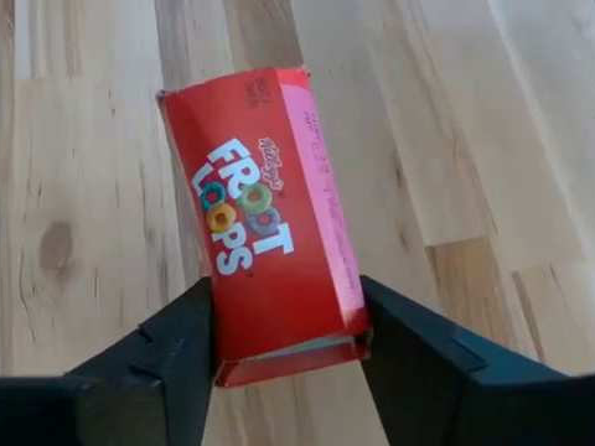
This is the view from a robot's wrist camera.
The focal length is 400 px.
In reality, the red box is 3.2 centimetres wide.
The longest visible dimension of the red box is 7.0 centimetres.
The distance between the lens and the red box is 9.3 centimetres.
